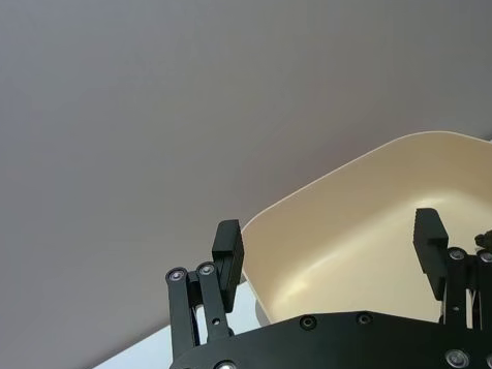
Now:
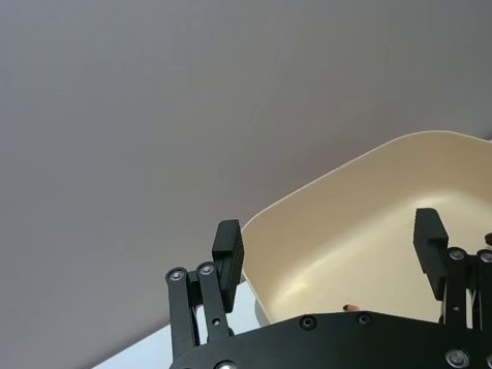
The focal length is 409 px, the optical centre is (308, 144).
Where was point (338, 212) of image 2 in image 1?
[338, 212]
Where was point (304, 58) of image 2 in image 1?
[304, 59]
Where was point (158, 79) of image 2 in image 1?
[159, 80]
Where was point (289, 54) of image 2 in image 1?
[289, 55]
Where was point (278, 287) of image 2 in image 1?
[278, 287]
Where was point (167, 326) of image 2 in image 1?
[168, 326]
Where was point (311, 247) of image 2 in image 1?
[311, 247]
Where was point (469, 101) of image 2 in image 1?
[469, 102]
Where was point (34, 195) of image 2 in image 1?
[36, 196]
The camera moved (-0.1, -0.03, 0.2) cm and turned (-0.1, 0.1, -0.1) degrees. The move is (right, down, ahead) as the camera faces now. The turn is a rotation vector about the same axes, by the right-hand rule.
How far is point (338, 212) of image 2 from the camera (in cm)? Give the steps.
Same point in image 1: (338, 212)
Lens distortion: small
Without the rotation = (338, 212) rotated by (0.1, -0.1, 0.1) degrees = (337, 211)
Shift in x = 337 - 338 = -1 px, too small to triangulate
Depth ≈ 40.1 cm
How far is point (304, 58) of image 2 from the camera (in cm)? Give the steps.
Same point in image 1: (304, 59)
Lens distortion: small
Without the rotation = (304, 59) rotated by (0.1, -0.1, 0.1) degrees = (303, 58)
Shift in x = 303 - 304 = -1 px, too small to triangulate
Depth ≈ 38.0 cm
